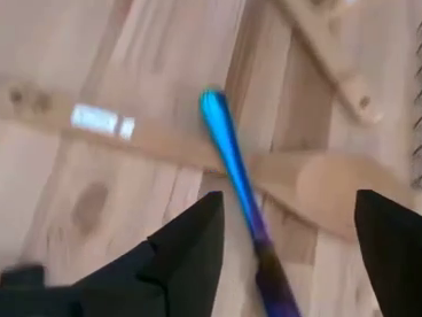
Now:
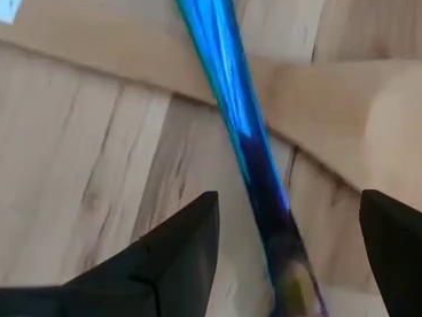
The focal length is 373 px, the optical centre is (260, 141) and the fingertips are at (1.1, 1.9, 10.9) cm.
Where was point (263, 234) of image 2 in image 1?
[252, 234]
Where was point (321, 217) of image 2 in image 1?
[278, 229]
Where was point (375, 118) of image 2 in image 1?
[302, 178]
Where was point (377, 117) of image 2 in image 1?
[303, 178]
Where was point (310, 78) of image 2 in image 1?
[270, 160]
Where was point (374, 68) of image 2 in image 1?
[301, 154]
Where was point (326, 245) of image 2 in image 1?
[281, 242]
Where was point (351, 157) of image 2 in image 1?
[291, 197]
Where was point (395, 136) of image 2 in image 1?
[312, 187]
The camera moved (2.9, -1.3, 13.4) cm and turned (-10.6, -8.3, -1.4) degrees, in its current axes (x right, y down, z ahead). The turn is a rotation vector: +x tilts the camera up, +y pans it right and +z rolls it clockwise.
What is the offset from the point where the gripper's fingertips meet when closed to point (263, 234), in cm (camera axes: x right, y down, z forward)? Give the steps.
Match in image 1: (252, 234)
Lens distortion: small
Corrected for the turn = (252, 234) rotated by (10.6, 8.3, 1.4) degrees = (304, 164)
Disparity in y = 164 - 234 = -70 px
Pixels from centre = 164 - 141 = 23 px
Depth = (focal length × move down - pixels from centre × move ahead) / disparity = (373 × (-1.3) - 23 × 13.4) / (-70) = (-484.9 - 308.2) / (-70) = -793.1 / (-70) = 11.3 cm
Right of the camera = (x - centre x) × depth / focal length = (263 - 260) × 11.3 / 373 = 0.1 cm
Down from the camera = (y - centre y) × depth / focal length = (234 - 141) × 11.3 / 373 = 2.8 cm
From the fingertips = (right, down, depth) - fingertips = (0.1, 2.8, 11.3) - (1.1, 1.9, 10.9) = (-1.0, 0.9, 0.4) cm
Between the fingers? maybe
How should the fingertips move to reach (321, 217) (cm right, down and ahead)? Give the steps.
Match in image 1: (278, 229)
Lens distortion: small
Corrected for the turn = (278, 229) rotated by (10.6, 8.3, 1.4) degrees = (331, 160)
Disparity in y = 160 - 217 = -57 px
Pixels from centre = 160 - 141 = 19 px
Depth = (focal length × move down - pixels from centre × move ahead) / disparity = (373 × (-1.3) - 19 × 13.4) / (-57) = (-484.9 - 254.6) / (-57) = -739.5 / (-57) = 13.0 cm
Right of the camera = (x - centre x) × depth / focal length = (321 - 260) × 13.0 / 373 = 2.1 cm
Down from the camera = (y - centre y) × depth / focal length = (217 - 141) × 13.0 / 373 = 2.6 cm
From the fingertips = (right, down, depth) - fingertips = (2.1, 2.6, 13.0) - (1.1, 1.9, 10.9) = (1.0, 0.7, 2.1) cm
Between the fingers? no
